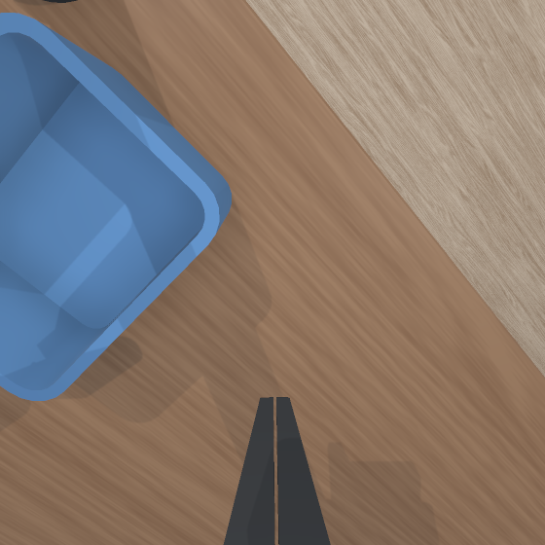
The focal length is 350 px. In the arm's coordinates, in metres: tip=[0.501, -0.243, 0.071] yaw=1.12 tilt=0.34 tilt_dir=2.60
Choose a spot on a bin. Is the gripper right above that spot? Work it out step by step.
Bin: pixel (86, 207)
Where the gripper would land: (266, 269)
Offset right in the picture ≈ -0.135 m
Offset up in the picture ≈ 0.052 m
Picture right, in the arm's axes = (cos(yaw), sin(yaw)) = (cos(1.12), sin(1.12)) = (0.436, 0.900)
Picture up, in the arm's axes = (-sin(yaw), cos(yaw)) = (-0.900, 0.436)
Move = offset right * picture right + offset up * picture up = -0.135 * (0.436, 0.900) + 0.052 * (-0.900, 0.436) = (-0.106, -0.099) m
Goal = tip + move = (0.501, -0.243) + (-0.106, -0.099) = (0.395, -0.342) m
Length of the move = sqrt((-0.106)^2 + (-0.099)^2) = 0.145 m
Lined up (within 0.02 m)? 0.145 >= 0.02, so no
